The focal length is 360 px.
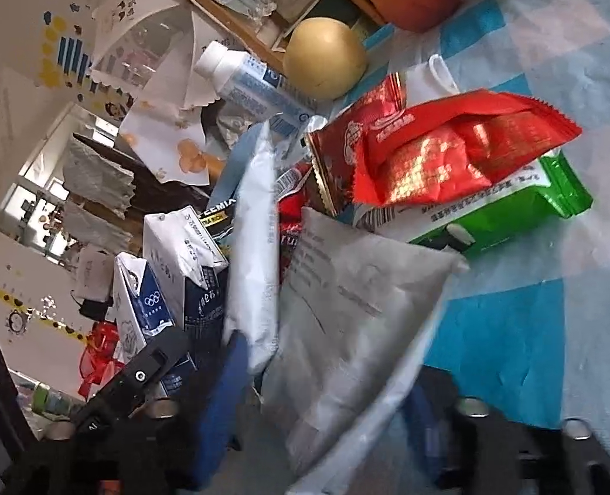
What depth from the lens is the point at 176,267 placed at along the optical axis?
0.180 metres

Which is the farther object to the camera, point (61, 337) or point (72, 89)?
point (61, 337)

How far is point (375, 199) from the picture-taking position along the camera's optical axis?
107 mm

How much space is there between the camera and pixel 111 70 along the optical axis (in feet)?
3.475

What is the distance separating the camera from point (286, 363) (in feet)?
0.404

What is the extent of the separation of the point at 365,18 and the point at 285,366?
1435mm

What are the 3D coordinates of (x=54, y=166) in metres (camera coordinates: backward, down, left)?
(-3.757, -1.040, 3.244)

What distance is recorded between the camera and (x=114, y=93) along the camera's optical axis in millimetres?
2193

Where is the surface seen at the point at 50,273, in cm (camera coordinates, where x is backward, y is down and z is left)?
(-283.7, 24.6, 246.1)

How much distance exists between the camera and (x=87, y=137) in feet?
3.804

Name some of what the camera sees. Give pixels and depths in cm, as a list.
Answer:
- cartons [162,283]: 19.1 cm
- green packet [496,207]: 10.7 cm
- grey pouch [355,323]: 9.7 cm

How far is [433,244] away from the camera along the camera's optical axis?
0.401 ft

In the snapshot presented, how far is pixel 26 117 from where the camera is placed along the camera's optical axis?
289.3cm

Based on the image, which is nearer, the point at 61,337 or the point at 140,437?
the point at 140,437

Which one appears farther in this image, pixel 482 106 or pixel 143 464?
pixel 482 106

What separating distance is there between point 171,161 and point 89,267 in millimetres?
2254

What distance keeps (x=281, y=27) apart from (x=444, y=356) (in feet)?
5.214

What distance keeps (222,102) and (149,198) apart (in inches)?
20.79
